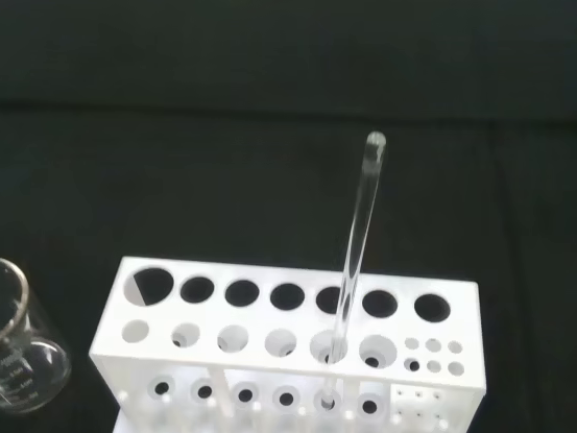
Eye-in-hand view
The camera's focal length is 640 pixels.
<question>How far is the white test tube rack seen at column 287, row 366 from me, looking through this camera?
[1] 20 cm [2] 36 cm</question>
<answer>2</answer>
<question>For my depth test, please say which of the spot at pixel column 253, row 430 and the spot at pixel column 457, row 102 is the farther object.
[1] the spot at pixel column 253, row 430 [2] the spot at pixel column 457, row 102</question>
<answer>2</answer>
<question>What distance separates the spot at pixel column 46, row 281 from the camera?
[1] 51 cm [2] 6 cm [3] 12 cm [4] 25 cm</question>
<answer>1</answer>
<question>What's the range from the camera to the spot at pixel column 320, row 165?
[1] 107 cm [2] 58 cm</question>
<answer>2</answer>
<question>Work out how far the spot at pixel column 478, row 274 is from the camera's viewpoint.
[1] 109 cm [2] 239 cm [3] 23 cm [4] 50 cm</question>
<answer>4</answer>
<question>what depth is the spot at pixel column 102, row 218 at
[1] 115 cm [2] 55 cm</question>
<answer>2</answer>
<question>From the white test tube rack seen at column 287, row 366, how far is the spot at pixel column 46, row 281?
[1] 9 cm [2] 15 cm [3] 6 cm [4] 25 cm</question>
<answer>4</answer>
